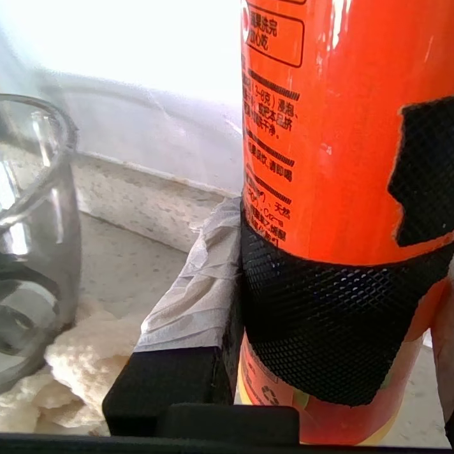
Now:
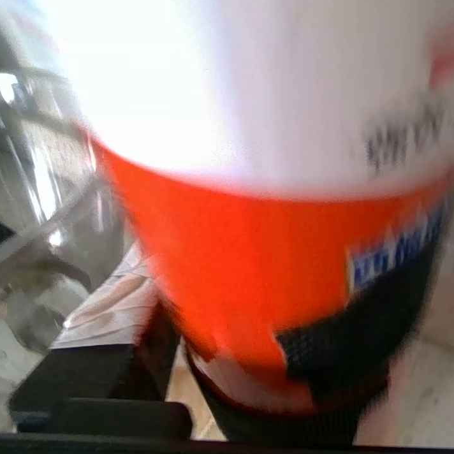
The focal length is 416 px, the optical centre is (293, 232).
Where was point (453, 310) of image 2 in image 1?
hidden
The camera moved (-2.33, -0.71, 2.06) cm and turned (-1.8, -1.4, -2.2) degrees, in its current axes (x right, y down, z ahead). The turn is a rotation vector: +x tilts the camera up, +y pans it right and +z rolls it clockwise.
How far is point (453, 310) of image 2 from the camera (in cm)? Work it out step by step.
In image 1: hidden, so can't triangulate
Depth by eye ~ 20.4 cm
